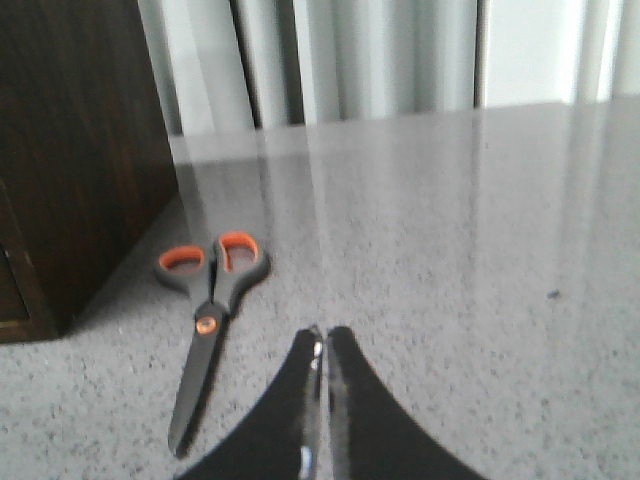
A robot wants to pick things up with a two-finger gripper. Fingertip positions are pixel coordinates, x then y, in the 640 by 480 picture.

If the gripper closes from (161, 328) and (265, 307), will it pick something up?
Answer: Yes

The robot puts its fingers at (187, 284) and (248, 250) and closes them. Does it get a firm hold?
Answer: No

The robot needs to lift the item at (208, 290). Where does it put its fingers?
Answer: [[174, 325], [256, 303]]

